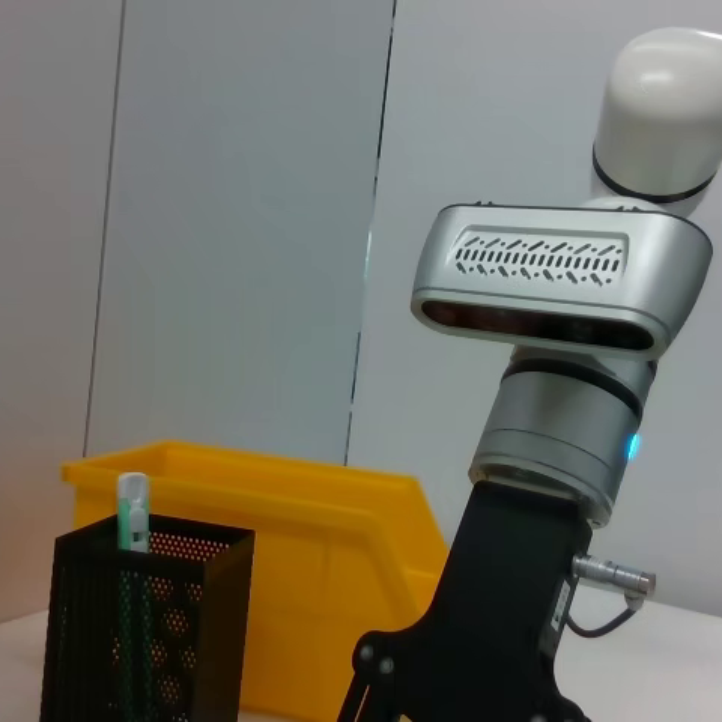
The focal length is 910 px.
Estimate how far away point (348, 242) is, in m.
0.95
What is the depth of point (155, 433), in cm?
72.0
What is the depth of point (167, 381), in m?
0.72
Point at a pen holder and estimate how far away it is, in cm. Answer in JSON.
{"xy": [146, 627], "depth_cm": 39.8}
